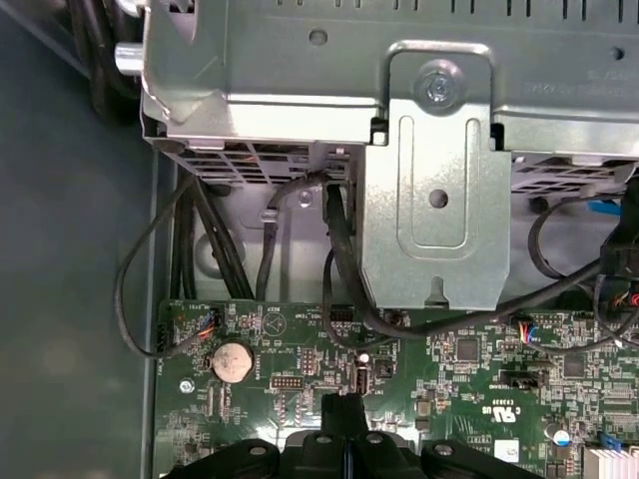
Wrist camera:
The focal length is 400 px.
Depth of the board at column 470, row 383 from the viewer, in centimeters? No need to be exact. 21
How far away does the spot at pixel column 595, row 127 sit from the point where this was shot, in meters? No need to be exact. 0.13
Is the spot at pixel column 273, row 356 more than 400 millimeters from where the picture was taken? no
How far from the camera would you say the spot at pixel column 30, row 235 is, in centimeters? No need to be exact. 12
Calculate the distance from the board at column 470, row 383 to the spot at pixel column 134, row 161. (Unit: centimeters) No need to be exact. 20
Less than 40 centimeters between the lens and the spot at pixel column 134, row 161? yes
